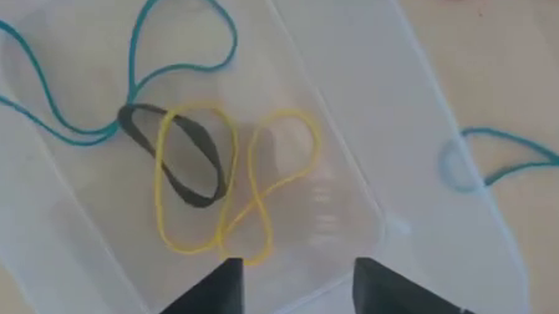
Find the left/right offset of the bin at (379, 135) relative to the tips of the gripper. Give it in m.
right by 0.045
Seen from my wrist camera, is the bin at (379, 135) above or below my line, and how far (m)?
up by 0.023
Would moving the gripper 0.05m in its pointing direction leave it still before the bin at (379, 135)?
Yes.
